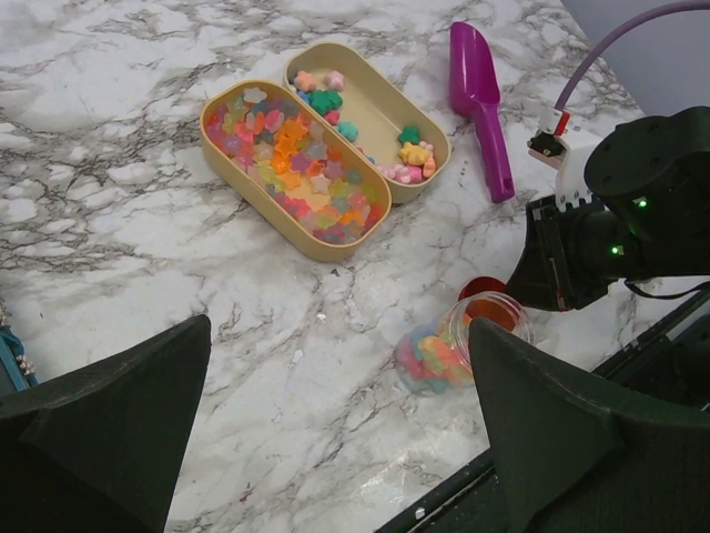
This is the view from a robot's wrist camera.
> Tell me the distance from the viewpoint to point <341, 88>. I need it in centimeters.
Looks like 48.7 centimeters.
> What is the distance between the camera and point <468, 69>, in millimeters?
514 millimeters, roughly.
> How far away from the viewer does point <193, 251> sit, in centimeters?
Somewhere near 38.2 centimeters.
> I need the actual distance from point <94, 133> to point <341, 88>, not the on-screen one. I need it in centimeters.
~25.4 centimeters
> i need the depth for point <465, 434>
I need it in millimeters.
Maybe 397 millimeters.
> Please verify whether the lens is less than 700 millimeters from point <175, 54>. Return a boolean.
True
